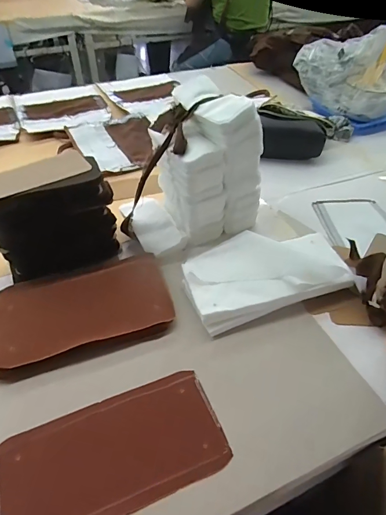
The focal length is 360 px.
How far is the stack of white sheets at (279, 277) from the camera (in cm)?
59.2
